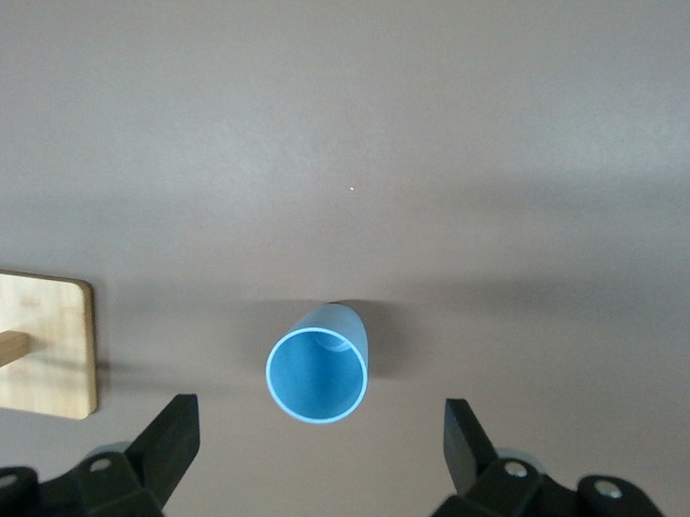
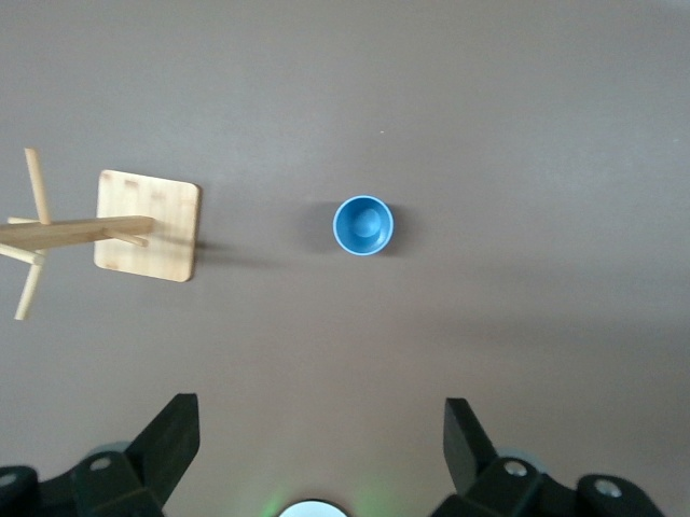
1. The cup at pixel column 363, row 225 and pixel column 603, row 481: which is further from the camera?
cup at pixel column 363, row 225
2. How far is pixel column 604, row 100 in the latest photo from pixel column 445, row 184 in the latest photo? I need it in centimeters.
25.9
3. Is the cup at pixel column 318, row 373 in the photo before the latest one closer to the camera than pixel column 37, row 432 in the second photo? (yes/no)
Yes
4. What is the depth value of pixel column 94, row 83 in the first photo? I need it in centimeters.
39.9
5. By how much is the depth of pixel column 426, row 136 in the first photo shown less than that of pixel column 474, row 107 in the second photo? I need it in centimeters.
24.8
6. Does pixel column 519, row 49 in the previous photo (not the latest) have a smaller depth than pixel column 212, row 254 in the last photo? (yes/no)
Yes
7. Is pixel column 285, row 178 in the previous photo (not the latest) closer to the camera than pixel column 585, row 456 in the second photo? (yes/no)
Yes
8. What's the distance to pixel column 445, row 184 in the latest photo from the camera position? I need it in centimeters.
64.2
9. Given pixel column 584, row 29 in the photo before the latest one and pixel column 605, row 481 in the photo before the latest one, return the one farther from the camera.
pixel column 584, row 29 in the photo before the latest one
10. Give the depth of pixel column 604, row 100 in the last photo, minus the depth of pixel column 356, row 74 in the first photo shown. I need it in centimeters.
24.0
